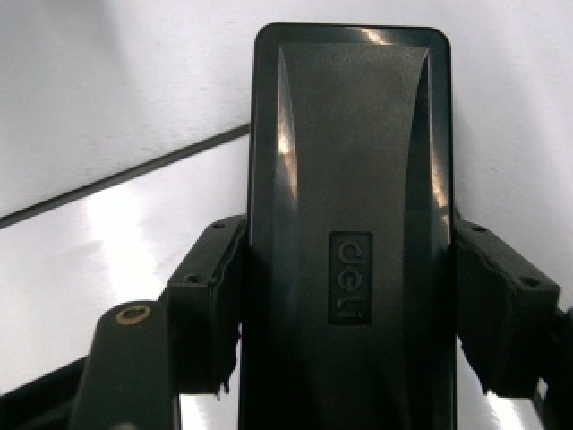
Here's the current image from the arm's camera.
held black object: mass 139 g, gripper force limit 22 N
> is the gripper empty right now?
No, it's holding an object between its fingers.
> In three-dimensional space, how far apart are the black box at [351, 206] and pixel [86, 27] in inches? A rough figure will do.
Just about 4 inches.
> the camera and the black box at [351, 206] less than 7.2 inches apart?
Yes
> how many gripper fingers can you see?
There are two, one on the left and one on the right.
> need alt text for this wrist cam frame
A robot gripper holds a black deli-branded object above a shiny pale surface.
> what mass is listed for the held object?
The held object's mass is listed as 139 g.
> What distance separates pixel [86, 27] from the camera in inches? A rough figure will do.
I'd say 5 inches.
